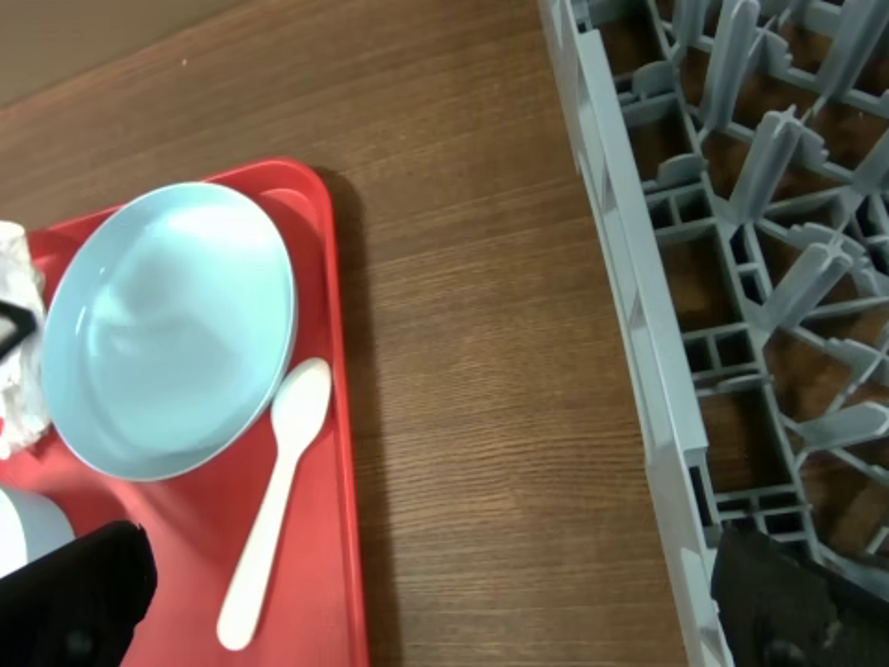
The rack at pixel (806, 278): which way does the spoon at pixel (273, 491) have to move to get there, right or left? Right
To get the spoon at pixel (273, 491) to the rack at pixel (806, 278), which way does it have to go in the frame: down or up? Up
The spoon at pixel (273, 491) stays put; to reach it, must the rack at pixel (806, 278) move farther from the camera or closer to it? Farther
